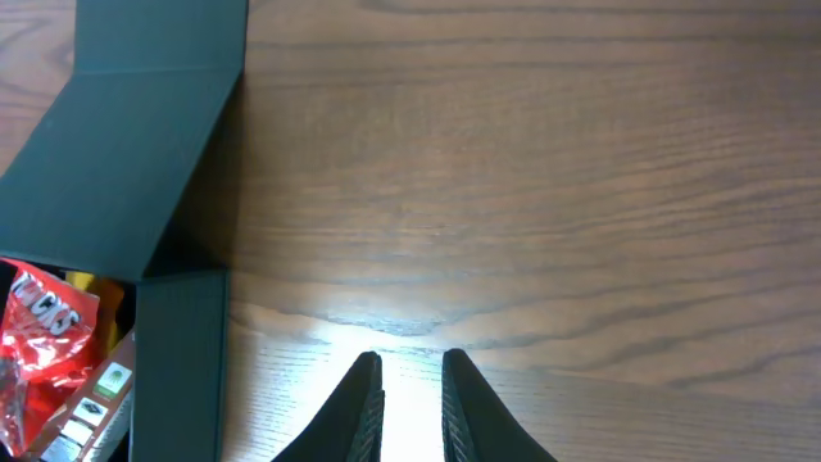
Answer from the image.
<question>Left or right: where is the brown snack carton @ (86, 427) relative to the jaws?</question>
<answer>Left.</answer>
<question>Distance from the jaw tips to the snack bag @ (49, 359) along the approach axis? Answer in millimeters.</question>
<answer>162 mm.</answer>
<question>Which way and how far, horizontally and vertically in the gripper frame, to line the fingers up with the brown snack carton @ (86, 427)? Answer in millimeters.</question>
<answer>Left 205 mm; down 154 mm.</answer>
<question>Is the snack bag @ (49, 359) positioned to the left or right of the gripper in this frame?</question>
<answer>Left.</answer>
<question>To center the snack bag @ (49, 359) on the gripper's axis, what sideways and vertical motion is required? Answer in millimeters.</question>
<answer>Left 264 mm; down 143 mm.</answer>
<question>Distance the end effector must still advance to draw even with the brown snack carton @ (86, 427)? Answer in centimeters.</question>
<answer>11.3 cm.</answer>
